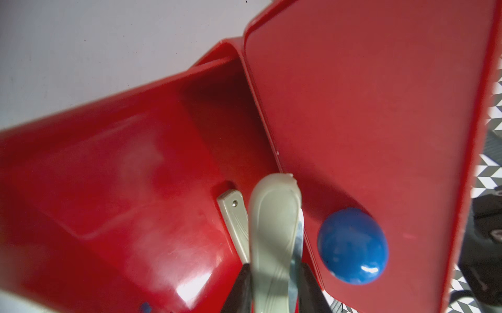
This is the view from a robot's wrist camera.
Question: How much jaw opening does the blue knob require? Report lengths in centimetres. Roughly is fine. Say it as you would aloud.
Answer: three centimetres

